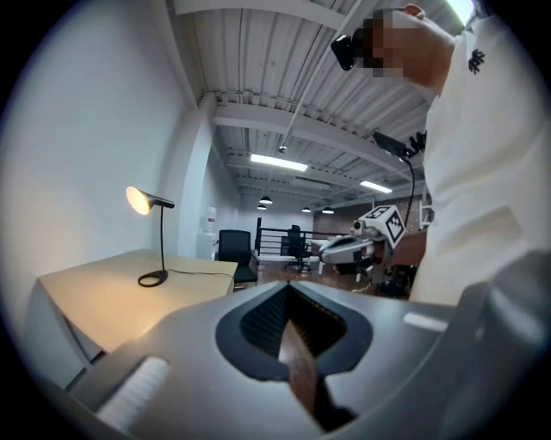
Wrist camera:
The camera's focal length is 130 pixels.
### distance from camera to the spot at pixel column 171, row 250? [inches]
Maybe 48.4in.

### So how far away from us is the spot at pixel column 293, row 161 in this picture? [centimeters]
Looks like 240.8cm.

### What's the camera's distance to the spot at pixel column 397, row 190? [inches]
Maybe 127.1in.

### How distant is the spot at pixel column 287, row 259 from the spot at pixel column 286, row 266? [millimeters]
727mm or so.

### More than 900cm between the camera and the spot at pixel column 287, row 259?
no

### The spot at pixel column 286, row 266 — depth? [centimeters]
316.1cm or so.

